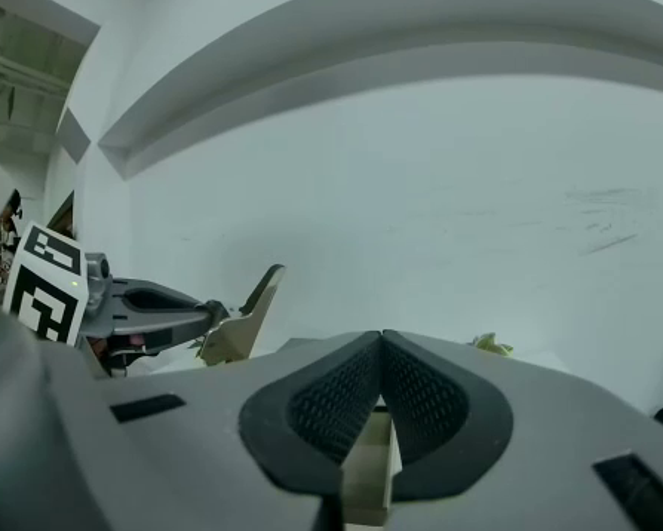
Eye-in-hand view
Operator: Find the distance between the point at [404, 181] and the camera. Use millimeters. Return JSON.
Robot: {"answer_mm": 380}
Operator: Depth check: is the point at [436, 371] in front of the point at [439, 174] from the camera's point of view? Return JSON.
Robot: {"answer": true}
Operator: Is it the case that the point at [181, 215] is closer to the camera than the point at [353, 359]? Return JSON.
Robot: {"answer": false}
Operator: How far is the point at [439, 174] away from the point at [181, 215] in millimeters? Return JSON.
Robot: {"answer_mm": 746}
